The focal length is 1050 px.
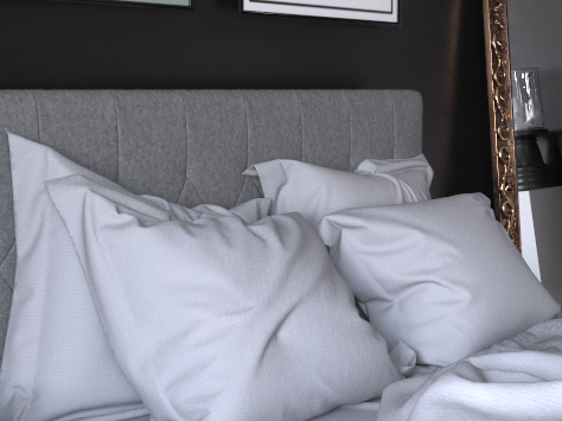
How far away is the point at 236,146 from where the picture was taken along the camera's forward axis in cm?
291

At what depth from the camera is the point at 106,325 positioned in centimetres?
225

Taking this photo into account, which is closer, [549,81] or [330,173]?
[330,173]

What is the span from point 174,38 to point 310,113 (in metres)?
0.48

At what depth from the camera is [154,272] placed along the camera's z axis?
2221 mm

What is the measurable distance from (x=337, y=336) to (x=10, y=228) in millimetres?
780

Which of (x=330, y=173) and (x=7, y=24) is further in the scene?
(x=330, y=173)

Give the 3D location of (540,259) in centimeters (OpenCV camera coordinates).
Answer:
(104, 19, 425)

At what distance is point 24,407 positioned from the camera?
2.26m

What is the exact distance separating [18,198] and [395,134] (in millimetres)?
1478

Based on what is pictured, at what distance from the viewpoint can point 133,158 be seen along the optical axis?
2.65 metres

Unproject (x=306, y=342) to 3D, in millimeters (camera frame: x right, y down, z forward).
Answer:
(54, 279, 2257)

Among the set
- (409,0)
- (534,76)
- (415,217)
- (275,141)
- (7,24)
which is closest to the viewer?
(7,24)

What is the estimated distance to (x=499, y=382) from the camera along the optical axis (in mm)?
1871

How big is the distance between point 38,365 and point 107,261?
0.27 meters

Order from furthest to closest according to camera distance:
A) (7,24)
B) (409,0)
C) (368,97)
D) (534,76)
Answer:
(534,76) → (409,0) → (368,97) → (7,24)

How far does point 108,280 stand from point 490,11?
7.51 feet

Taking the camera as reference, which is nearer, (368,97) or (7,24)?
(7,24)

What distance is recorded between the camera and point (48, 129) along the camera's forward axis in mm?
2458

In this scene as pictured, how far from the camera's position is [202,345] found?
84.8 inches

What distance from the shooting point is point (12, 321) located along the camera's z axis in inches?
92.1

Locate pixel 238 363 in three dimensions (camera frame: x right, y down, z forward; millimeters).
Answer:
(-84, 305, 2131)

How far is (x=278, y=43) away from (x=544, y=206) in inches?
62.3
